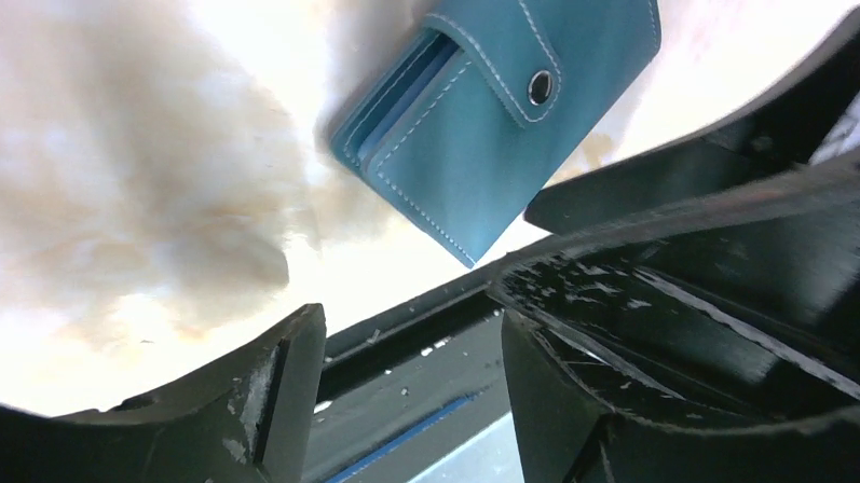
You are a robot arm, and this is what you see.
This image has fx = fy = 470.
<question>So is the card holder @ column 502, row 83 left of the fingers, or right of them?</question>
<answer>right</answer>
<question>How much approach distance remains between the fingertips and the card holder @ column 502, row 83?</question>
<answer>0.04 m</answer>
